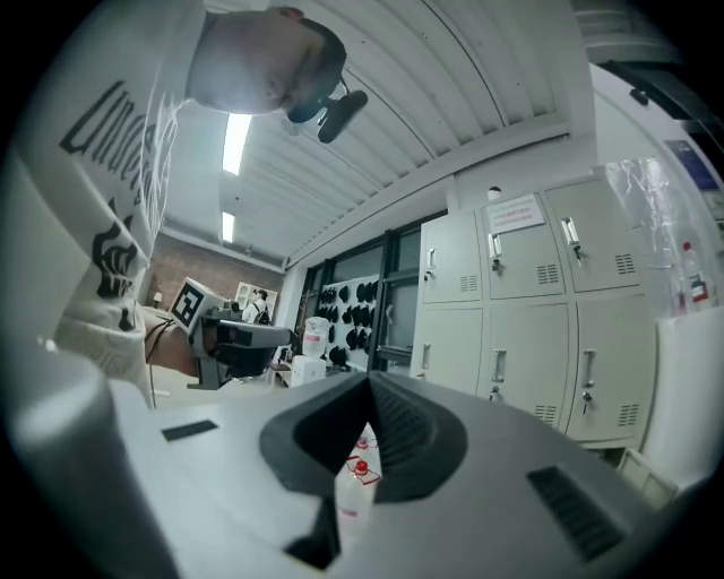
**From the camera, how far is point [266, 244]? [m]**
3.84 m.

**Measure the straight-line distance from point [266, 244] to point [277, 301]. [m]**
1.56 m.

**From where the camera sits, does point [398, 301] lie nearer than point [342, 234]? Yes or no?**
Yes.

**Of point [356, 300] and point [277, 301], which is a longer way from the camera?**
Point [277, 301].

**Depth of point [365, 154] from the viewer? [m]**
1.49 m.

**What is the direct line distance between point [444, 184] and point [356, 300]? [m]**
1.79 m.

**Please estimate how far point [342, 234] lies from point [365, 154]. [m]**
1.31 m.

**From where this photo was taken, how far away is point [444, 184]? [m]**
1.39 m.

